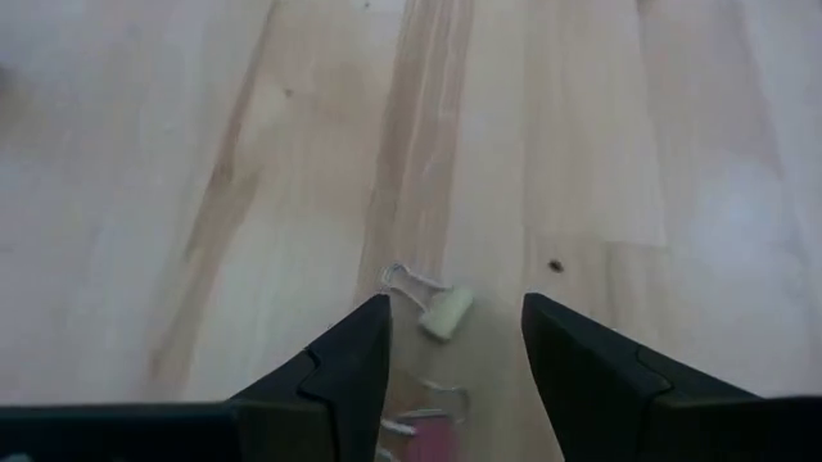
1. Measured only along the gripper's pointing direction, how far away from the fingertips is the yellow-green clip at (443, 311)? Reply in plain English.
Along the tool axis, the yellow-green clip at (443, 311) sits beyond the tool tip by 0.3 inches.
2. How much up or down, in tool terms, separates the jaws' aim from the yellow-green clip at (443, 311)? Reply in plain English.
Seen from the wrist camera, the yellow-green clip at (443, 311) sits off the gripper axis vertically, at 0.2 inches down.
